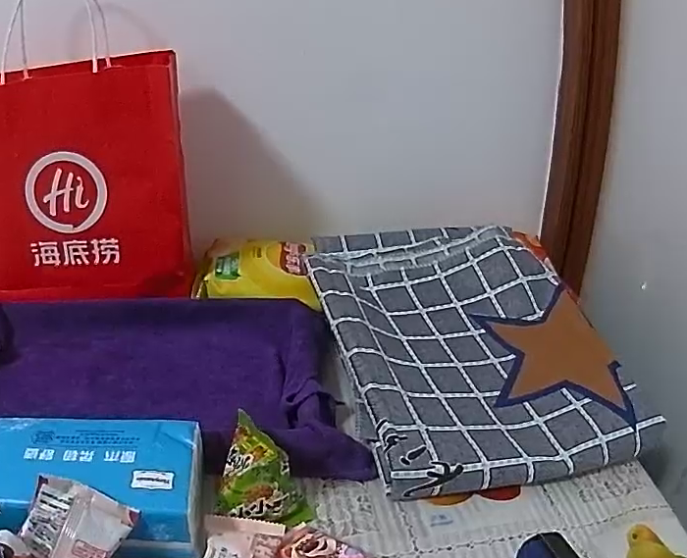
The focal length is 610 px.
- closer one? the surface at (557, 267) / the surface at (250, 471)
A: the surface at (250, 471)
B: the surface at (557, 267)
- A
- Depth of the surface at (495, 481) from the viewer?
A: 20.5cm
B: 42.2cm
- B
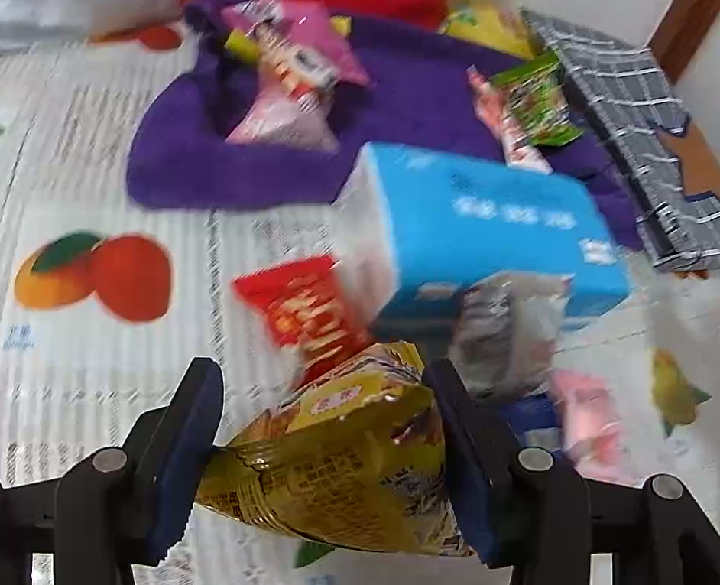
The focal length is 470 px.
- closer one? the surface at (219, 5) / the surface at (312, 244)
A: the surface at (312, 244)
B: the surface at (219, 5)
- A
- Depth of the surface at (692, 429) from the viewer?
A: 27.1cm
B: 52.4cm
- A
